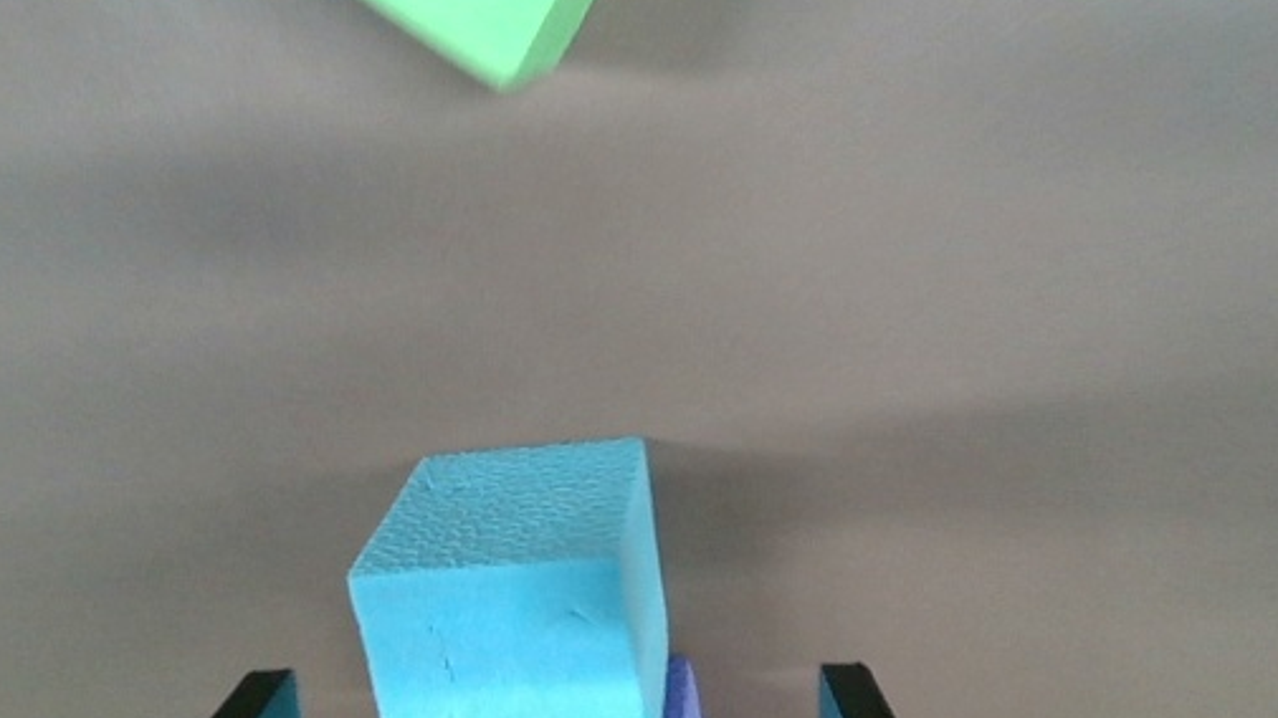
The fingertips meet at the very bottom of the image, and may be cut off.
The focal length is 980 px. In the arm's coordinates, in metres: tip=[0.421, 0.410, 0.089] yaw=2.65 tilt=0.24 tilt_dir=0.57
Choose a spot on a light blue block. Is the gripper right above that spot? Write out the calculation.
Light blue block: pixel (512, 653)
Where the gripper would land: (592, 565)
Offset right in the picture: about -0.017 m
Offset up in the picture: about -0.021 m
Picture right, in the arm's axes = (cos(yaw), sin(yaw)) = (cos(2.65), sin(2.65)) = (-0.882, 0.472)
Picture up, in the arm's axes = (-sin(yaw), cos(yaw)) = (-0.472, -0.882)
Move = offset right * picture right + offset up * picture up = -0.017 * (-0.882, 0.472) + (-0.021) * (-0.472, -0.882) = (0.025, 0.010) m
Target = tip + move = (0.421, 0.410) + (0.025, 0.010) = (0.446, 0.420) m
Length of the move = sqrt(0.025^2 + 0.010^2) = 0.027 m
Lined up (within 0.02 m)? 0.027 >= 0.02, so no
